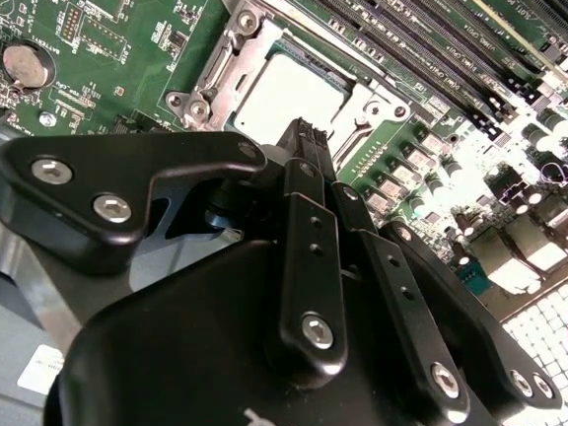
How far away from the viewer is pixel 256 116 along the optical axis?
7.45 inches

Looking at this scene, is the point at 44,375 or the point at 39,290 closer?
the point at 39,290

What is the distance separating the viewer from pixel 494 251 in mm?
220

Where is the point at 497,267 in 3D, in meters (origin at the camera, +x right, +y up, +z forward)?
(0.115, -0.030, 0.212)

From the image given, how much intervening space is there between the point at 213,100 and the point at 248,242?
0.372ft

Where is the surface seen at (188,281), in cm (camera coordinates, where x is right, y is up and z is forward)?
(-1.8, -1.3, 7.4)

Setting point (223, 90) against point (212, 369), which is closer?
point (212, 369)

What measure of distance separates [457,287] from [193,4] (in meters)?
0.154

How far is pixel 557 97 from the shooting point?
186 millimetres

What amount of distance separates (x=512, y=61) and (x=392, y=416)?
6.74 inches

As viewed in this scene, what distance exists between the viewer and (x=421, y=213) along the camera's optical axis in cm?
21.8

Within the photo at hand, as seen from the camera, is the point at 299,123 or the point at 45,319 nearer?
the point at 45,319

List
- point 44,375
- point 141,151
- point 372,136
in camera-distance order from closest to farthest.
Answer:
1. point 141,151
2. point 44,375
3. point 372,136

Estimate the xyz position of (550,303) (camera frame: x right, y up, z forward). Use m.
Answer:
(0.140, -0.047, 0.206)

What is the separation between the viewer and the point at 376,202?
0.710 ft

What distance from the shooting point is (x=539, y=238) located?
0.681 ft

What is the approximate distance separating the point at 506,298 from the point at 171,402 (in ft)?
0.748

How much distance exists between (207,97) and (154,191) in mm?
110

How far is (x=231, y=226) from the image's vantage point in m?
0.117

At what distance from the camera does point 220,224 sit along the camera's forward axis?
4.52 inches

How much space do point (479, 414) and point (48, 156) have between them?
10.2 cm

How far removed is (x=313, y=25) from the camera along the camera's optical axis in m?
0.171

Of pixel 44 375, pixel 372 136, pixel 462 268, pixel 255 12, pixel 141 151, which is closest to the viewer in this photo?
pixel 141 151
